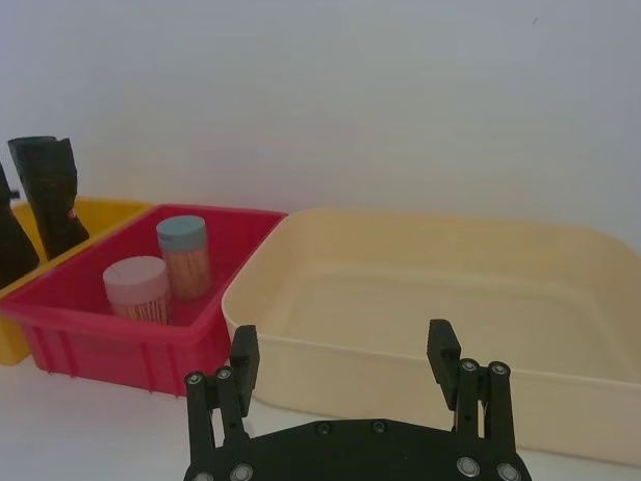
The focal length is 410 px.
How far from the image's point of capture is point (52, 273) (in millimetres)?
367

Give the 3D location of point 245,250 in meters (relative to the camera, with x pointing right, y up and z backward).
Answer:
(-0.094, -0.012, -0.514)

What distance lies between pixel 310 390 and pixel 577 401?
16.6cm

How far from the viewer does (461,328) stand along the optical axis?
1.315 ft

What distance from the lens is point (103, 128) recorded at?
56.4 cm

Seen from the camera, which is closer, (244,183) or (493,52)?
(493,52)

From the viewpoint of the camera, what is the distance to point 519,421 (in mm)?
261

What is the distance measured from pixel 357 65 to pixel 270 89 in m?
0.108

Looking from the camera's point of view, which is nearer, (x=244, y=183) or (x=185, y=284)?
(x=185, y=284)

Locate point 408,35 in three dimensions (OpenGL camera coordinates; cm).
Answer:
(9.4, 22.0, -43.8)

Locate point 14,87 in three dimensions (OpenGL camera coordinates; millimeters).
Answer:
(-424, 211, -567)

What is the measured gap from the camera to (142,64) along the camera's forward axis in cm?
51.4

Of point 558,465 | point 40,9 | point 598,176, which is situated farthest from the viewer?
point 40,9

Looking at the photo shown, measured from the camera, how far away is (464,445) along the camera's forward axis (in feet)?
0.345

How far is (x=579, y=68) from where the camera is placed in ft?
1.368

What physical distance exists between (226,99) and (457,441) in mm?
488

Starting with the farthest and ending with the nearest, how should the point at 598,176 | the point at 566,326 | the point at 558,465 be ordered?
the point at 598,176 > the point at 566,326 > the point at 558,465

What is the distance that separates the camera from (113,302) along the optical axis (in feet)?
1.112

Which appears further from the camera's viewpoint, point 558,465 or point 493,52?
point 493,52

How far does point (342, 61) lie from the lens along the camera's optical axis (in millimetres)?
463

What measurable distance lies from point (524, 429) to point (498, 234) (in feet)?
0.795

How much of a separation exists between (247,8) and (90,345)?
38.4 cm

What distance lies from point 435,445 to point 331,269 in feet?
1.309
